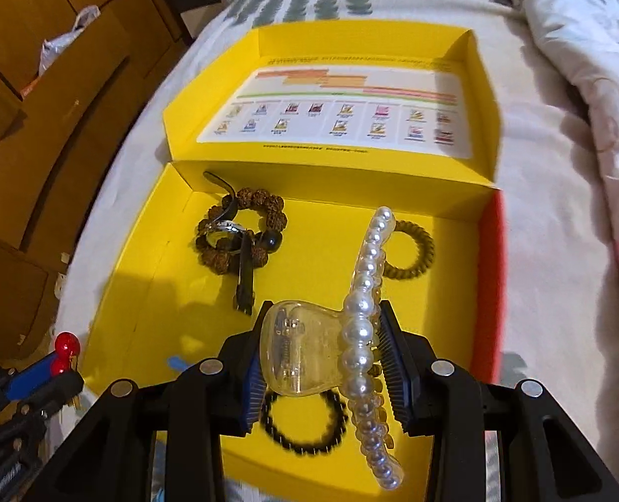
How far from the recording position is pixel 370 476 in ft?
0.600

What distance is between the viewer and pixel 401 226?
0.262 metres

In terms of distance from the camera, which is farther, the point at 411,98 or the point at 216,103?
the point at 216,103

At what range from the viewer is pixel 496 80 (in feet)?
1.019

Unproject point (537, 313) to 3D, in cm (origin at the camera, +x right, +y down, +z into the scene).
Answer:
(19.5, 5.7, 21.0)

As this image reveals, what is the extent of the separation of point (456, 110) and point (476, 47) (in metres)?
0.095

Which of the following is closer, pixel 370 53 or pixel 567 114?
pixel 567 114

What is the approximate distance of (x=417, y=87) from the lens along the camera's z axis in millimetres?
299

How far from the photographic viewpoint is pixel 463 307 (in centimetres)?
22.4

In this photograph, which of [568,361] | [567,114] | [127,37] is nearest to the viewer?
[568,361]

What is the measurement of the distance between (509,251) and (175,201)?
1.139 ft

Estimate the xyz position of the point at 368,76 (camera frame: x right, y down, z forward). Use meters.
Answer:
(0.069, -0.212, 0.327)

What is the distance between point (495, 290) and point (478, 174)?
0.096 meters

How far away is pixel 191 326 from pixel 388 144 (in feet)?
0.797

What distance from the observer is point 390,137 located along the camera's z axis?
256 millimetres

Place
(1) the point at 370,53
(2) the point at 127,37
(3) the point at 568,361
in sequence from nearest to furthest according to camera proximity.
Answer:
(3) the point at 568,361
(1) the point at 370,53
(2) the point at 127,37

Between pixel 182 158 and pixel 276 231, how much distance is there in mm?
135

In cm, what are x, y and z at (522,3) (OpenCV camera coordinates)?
(40.3, -47.0, 33.5)

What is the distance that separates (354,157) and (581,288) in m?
0.249

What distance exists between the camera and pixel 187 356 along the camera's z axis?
0.258 metres

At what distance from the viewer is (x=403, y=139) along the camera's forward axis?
0.252 m

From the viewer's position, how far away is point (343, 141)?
264mm

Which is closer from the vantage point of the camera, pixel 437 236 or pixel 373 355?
pixel 373 355
